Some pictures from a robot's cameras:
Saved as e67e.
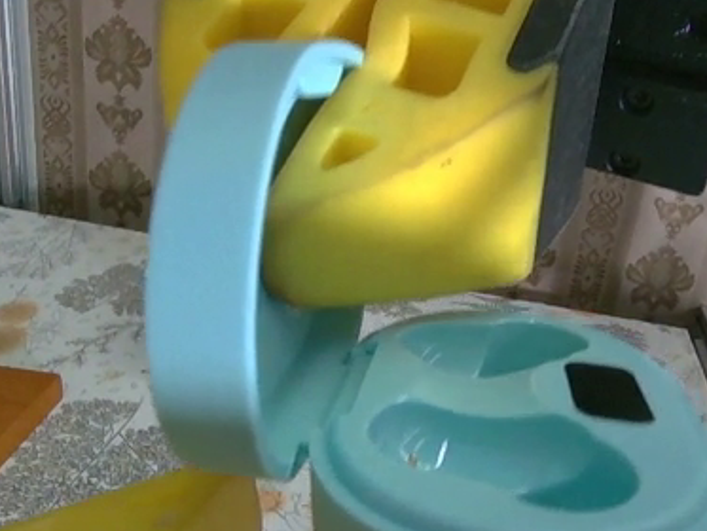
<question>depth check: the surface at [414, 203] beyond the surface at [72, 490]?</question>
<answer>No.</answer>
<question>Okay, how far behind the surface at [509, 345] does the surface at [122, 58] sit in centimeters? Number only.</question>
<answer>66.1</answer>
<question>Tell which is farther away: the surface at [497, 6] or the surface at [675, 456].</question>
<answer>surface at [497, 6]</answer>
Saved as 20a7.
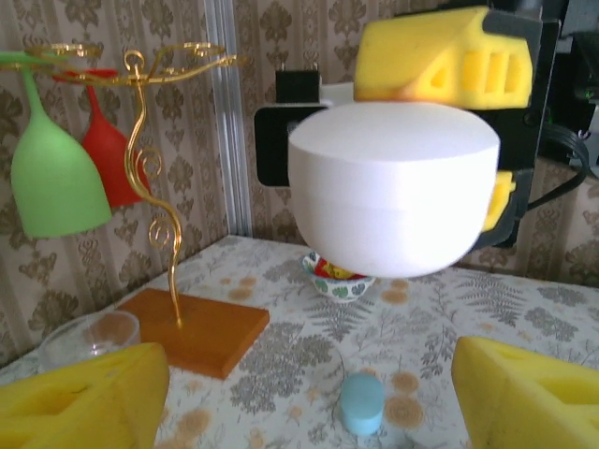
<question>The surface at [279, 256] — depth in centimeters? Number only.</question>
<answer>71.1</answer>
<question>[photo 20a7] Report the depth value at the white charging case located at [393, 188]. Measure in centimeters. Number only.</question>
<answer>5.7</answer>
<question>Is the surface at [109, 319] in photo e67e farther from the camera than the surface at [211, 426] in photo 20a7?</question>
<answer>Yes.</answer>
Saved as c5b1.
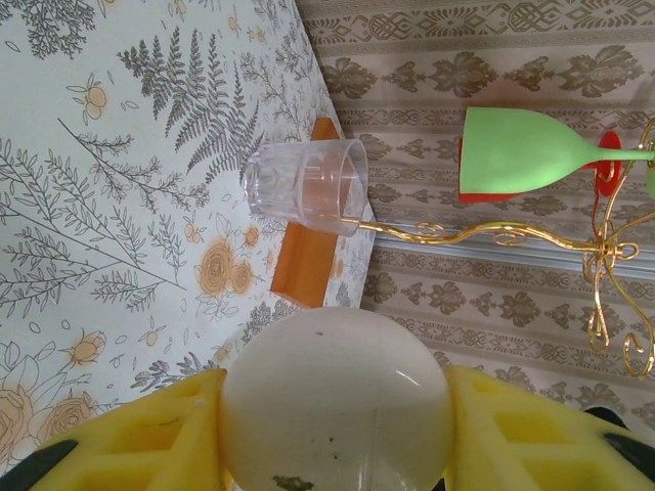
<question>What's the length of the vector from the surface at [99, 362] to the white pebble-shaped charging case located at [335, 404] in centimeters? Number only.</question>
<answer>20.4</answer>
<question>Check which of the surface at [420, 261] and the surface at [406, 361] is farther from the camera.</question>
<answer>surface at [420, 261]</answer>
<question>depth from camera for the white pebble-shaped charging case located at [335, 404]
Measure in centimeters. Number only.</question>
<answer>7.5</answer>
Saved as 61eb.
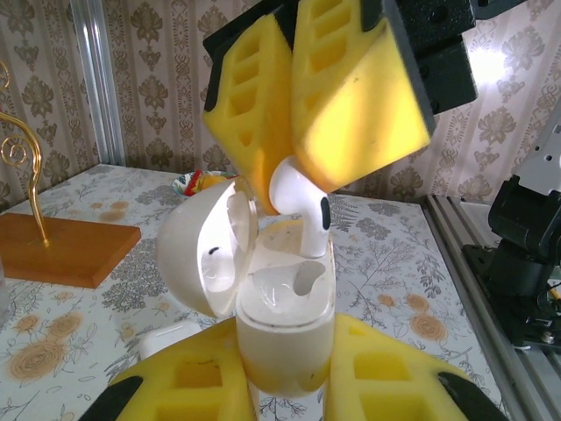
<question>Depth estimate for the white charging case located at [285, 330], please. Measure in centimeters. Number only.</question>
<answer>6.1</answer>
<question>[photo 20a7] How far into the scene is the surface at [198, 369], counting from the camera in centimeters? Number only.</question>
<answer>41.2</answer>
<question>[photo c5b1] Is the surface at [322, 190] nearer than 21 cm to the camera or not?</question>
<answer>No.</answer>
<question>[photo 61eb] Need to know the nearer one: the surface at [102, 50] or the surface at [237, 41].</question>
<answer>surface at [237, 41]</answer>
